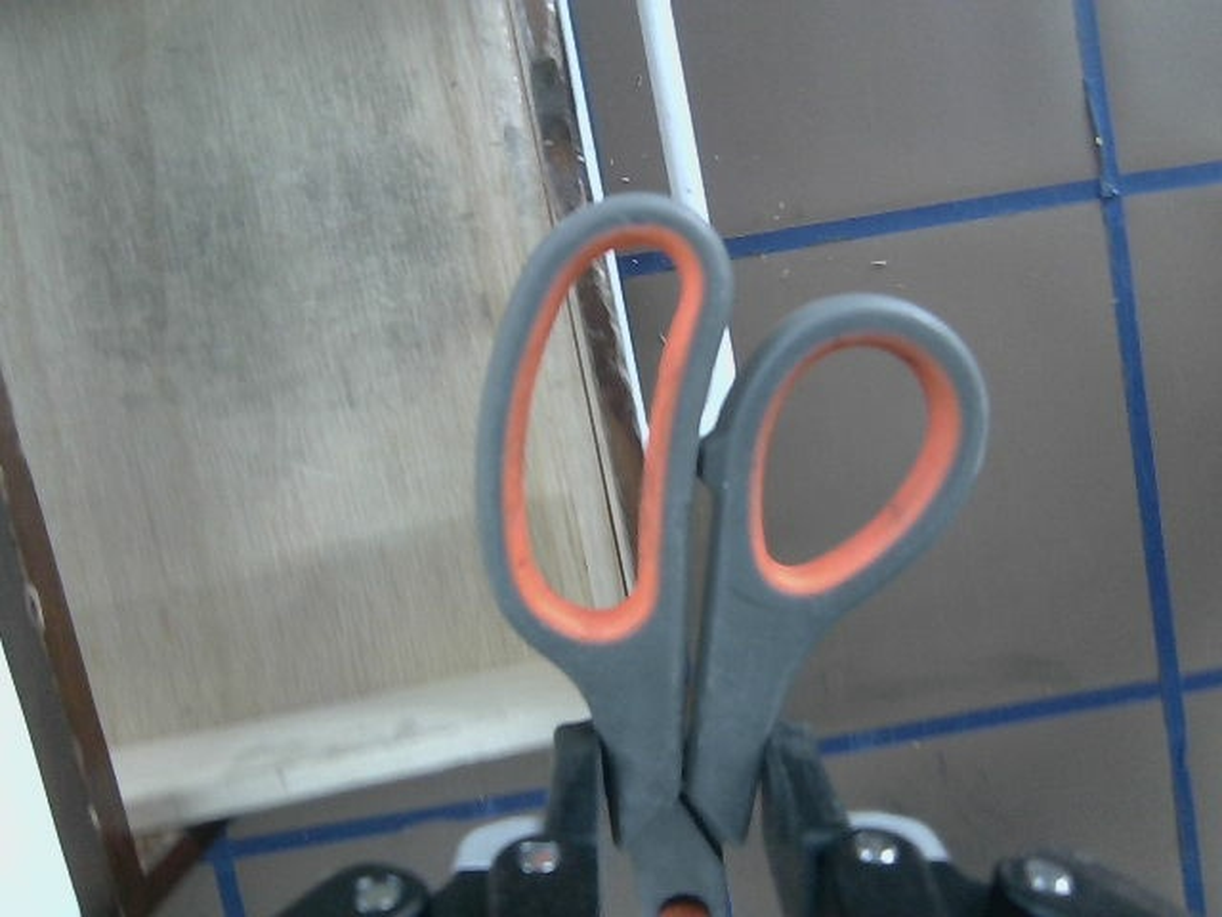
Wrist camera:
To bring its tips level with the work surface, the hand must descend 265 mm.
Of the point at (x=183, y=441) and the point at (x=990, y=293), the point at (x=990, y=293) is lower.
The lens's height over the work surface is 420 mm.
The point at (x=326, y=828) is 0 mm above the work surface.
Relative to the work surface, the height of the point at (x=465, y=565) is 126 mm.
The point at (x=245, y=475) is 129 mm above the work surface.
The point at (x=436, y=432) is 126 mm above the work surface.
